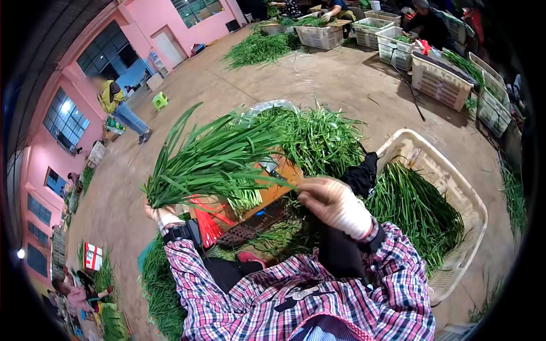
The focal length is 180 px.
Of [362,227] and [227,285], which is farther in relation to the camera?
[227,285]

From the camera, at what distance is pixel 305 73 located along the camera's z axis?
1.719m

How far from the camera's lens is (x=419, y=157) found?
61.0 cm

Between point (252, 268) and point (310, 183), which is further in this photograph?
point (252, 268)

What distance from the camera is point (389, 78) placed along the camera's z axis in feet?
4.246

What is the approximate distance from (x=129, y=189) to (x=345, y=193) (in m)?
2.467

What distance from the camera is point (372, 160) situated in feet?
1.959

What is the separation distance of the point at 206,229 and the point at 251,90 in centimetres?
164.6

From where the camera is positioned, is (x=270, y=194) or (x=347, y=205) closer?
(x=347, y=205)

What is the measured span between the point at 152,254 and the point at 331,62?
254.4 cm

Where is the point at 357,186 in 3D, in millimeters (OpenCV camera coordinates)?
(325, 95, 578)

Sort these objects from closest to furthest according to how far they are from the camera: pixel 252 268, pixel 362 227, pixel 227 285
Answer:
pixel 362 227, pixel 227 285, pixel 252 268

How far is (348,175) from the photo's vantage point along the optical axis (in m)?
0.621

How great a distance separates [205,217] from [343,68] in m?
1.880

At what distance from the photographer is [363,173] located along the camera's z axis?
23.04 inches

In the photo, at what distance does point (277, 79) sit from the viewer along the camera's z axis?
74.23 inches

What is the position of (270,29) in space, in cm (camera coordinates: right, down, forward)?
(3.9, -235.9, 249.6)

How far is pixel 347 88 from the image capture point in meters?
1.389

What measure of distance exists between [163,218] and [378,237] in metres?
0.479

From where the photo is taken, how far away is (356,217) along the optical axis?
0.270m

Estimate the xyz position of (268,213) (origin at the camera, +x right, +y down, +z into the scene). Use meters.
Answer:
(0.001, 0.274, 0.877)

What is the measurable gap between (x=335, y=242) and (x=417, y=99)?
4.915ft

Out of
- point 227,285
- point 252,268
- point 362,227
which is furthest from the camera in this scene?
point 252,268
